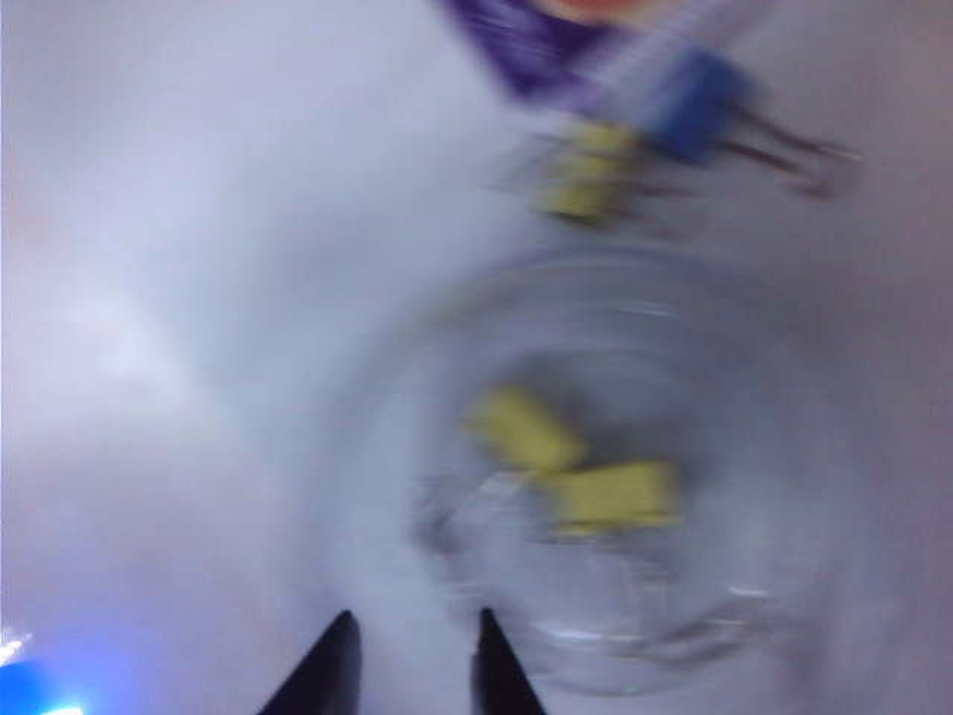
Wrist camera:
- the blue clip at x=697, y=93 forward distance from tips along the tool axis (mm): 126
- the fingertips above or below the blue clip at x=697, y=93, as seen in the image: below
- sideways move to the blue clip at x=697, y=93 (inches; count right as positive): 2.4
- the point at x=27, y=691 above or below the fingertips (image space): below
